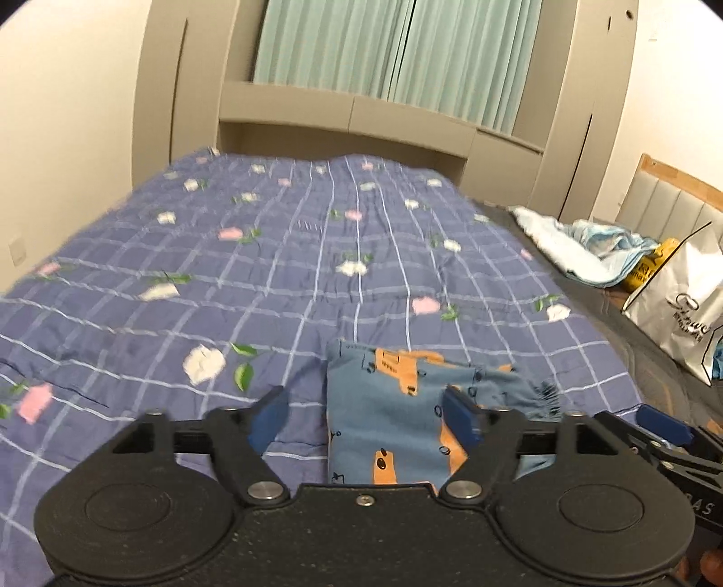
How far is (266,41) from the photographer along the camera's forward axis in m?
1.528

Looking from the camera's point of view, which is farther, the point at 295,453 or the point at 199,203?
the point at 199,203

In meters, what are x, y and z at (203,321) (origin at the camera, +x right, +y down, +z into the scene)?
(-0.183, 0.012, 0.349)

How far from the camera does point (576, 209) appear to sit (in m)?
1.836

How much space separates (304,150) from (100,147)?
3.703 ft

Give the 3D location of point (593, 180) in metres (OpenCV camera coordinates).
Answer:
(1.477, -0.849, 1.721)

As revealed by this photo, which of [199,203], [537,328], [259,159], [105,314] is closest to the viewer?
[105,314]

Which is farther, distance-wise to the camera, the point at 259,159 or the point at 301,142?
the point at 301,142

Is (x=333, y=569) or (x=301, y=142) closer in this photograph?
(x=333, y=569)

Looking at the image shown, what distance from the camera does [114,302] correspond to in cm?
33.7

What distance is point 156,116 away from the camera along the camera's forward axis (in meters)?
1.338

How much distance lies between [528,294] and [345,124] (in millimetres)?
1401

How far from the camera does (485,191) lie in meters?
1.764

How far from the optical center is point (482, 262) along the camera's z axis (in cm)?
62.4

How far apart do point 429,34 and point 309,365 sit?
2235 mm

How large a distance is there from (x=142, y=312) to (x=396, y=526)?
393 mm

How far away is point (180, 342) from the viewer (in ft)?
1.027

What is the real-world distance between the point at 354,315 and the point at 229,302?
155 millimetres

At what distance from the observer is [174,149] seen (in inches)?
57.71

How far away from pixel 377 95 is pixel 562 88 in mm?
1152

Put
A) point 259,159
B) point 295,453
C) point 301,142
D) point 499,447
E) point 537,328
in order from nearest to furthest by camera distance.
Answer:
1. point 499,447
2. point 295,453
3. point 537,328
4. point 259,159
5. point 301,142

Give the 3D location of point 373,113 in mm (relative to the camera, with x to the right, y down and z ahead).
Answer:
(34, -998, 1503)

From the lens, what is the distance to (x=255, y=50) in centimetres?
155.6
